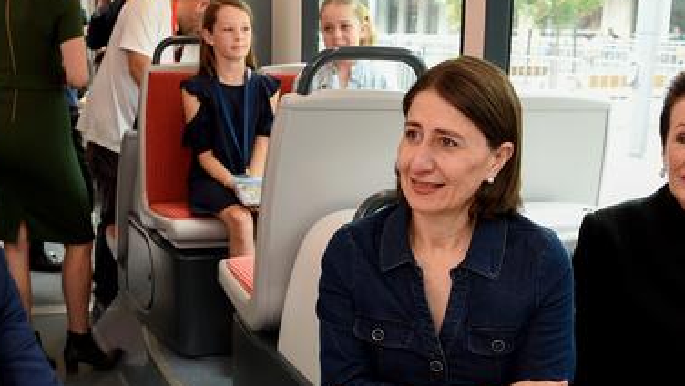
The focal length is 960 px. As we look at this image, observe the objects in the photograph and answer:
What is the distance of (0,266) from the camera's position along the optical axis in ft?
5.51

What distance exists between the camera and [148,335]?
4.14m

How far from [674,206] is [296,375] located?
0.97 meters

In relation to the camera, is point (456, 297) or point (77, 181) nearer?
point (456, 297)

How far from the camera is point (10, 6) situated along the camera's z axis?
3452mm

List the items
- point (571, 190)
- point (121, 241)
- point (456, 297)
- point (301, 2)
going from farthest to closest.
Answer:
point (301, 2)
point (121, 241)
point (571, 190)
point (456, 297)

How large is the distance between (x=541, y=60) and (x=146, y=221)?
72.7 inches

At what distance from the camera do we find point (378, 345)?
1.80m

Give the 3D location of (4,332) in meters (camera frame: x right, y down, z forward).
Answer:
(-0.62, 0.25, 1.69)

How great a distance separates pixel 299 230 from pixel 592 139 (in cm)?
109

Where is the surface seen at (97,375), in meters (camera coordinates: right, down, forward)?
(-0.99, 0.74, 3.79)

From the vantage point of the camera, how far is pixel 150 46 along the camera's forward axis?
464 cm

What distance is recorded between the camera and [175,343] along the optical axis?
3.90 meters

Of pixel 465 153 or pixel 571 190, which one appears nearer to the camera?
pixel 465 153

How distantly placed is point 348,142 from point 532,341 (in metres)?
1.07

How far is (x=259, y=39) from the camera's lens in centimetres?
701

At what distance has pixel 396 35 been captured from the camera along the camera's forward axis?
552cm

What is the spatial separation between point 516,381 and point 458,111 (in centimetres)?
51

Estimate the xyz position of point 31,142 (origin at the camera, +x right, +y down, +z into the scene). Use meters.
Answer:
(-1.19, -0.19, 3.59)

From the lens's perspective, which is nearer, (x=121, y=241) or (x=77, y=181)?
(x=77, y=181)

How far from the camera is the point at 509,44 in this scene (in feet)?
14.7

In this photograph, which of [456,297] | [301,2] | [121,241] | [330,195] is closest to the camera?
[456,297]

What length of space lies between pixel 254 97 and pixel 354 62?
2.09 ft
